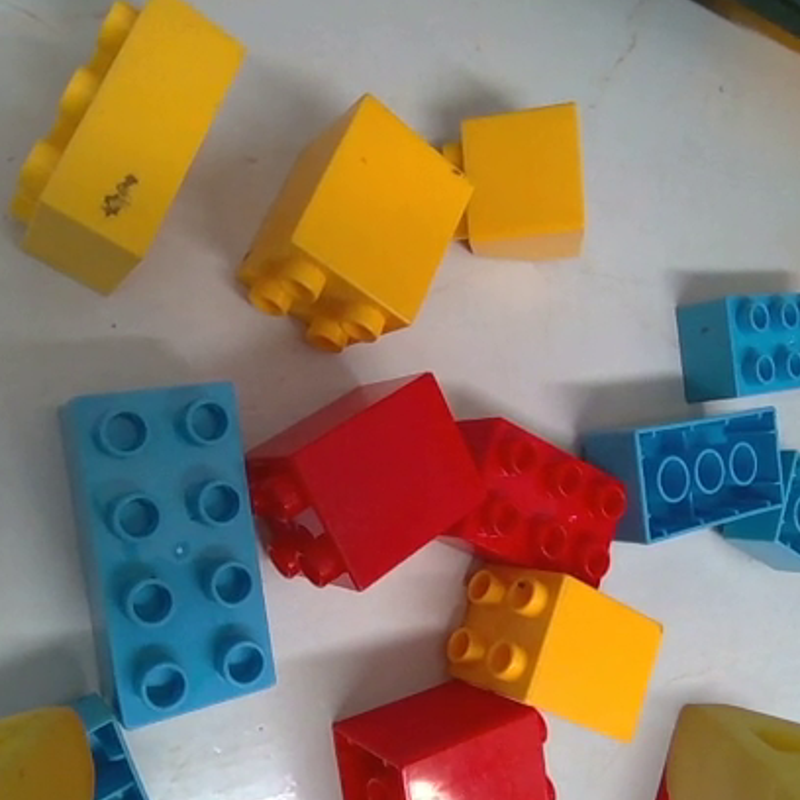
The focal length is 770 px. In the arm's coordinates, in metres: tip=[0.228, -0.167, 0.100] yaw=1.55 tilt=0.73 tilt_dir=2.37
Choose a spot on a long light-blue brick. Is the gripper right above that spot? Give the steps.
Long light-blue brick: at (169, 550)
Spot straight below the gripper: (201, 658)
Offset right in the image ≈ -0.006 m
Offset up in the image ≈ 0.021 m
Image right, in the arm's axes = (cos(yaw), sin(yaw)) = (cos(1.55), sin(1.55)) = (0.021, 1.000)
Image up, in the arm's axes = (-sin(yaw), cos(yaw)) = (-1.000, 0.021)
Move = offset right × image right + offset up × image up = -0.006 × (0.021, 1.000) + 0.021 × (-1.000, 0.021) = (-0.021, -0.006) m
New position = tip + move = (0.228, -0.167) + (-0.021, -0.006) = (0.207, -0.173) m
Distance to move = √((-0.021)² + (-0.006)²) = 0.022 m
Lined up (within 0.02 m)? 0.022 ≥ 0.02, so no
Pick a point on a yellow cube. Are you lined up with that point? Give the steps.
Yellow cube: at (559, 651)
Spot straight below the gripper: (201, 658)
Offset right in the image ≈ 0.082 m
Offset up in the image ≈ -0.005 m
Image right, in the arm's axes = (cos(yaw), sin(yaw)) = (cos(1.55), sin(1.55)) = (0.021, 1.000)
Image up, in the arm's axes = (-sin(yaw), cos(yaw)) = (-1.000, 0.021)
Move = offset right × image right + offset up × image up = 0.082 × (0.021, 1.000) + (-0.005) × (-1.000, 0.021) = (0.007, 0.082) m
New position = tip + move = (0.228, -0.167) + (0.007, 0.082) = (0.235, -0.085) m
Distance to move = √(0.007² + 0.082²) = 0.082 m
Lined up (within 0.02 m)? 0.082 ≥ 0.02, so no
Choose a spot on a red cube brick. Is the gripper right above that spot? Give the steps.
Red cube brick: at (448, 785)
Spot straight below the gripper: (201, 658)
Offset right in the image ≈ 0.051 m
Offset up in the image ≈ -0.031 m
Image right, in the arm's axes = (cos(yaw), sin(yaw)) = (cos(1.55), sin(1.55)) = (0.021, 1.000)
Image up, in the arm's axes = (-sin(yaw), cos(yaw)) = (-1.000, 0.021)
Move = offset right × image right + offset up × image up = 0.051 × (0.021, 1.000) + (-0.031) × (-1.000, 0.021) = (0.032, 0.050) m
New position = tip + move = (0.228, -0.167) + (0.032, 0.050) = (0.260, -0.117) m
Distance to move = √(0.032² + 0.050²) = 0.059 m
Lined up (within 0.02 m)? 0.059 ≥ 0.02, so no
